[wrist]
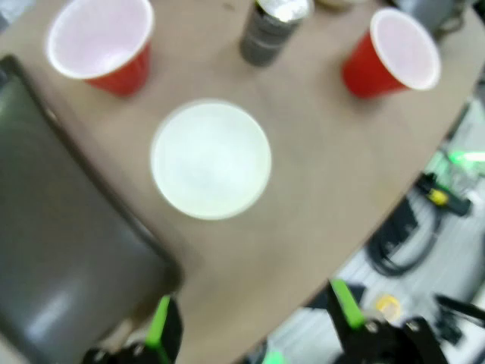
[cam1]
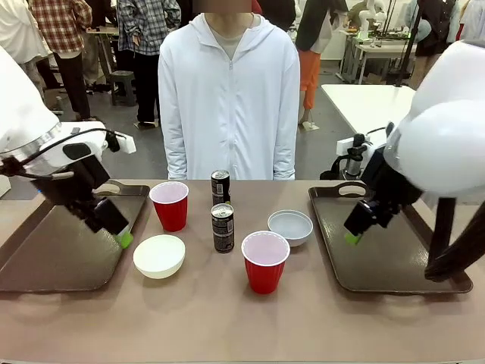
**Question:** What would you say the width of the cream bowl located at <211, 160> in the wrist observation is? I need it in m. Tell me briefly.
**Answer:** Maybe 0.107 m.

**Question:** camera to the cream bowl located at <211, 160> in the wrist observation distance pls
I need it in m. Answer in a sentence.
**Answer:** I'd estimate 0.243 m.

